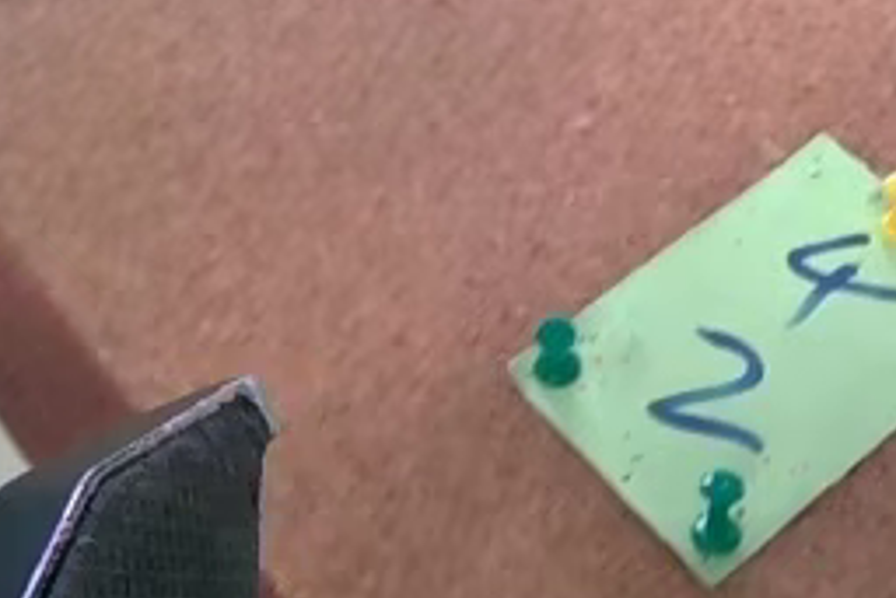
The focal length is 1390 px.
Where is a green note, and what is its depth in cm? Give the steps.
Location: (778, 344)
Edge pixels: (682, 235), (870, 452)
Size in pixels = sqrt((870 - 682)^2 + (452 - 235)^2) = 287 px
Actual size ≈ 5.2 cm
Depth = focal length * actual size / size in pixels = 1390 * 5.2 / 287 = 25.2 cm
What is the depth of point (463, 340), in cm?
23.9
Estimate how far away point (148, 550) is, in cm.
8.2
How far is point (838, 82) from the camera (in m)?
0.281
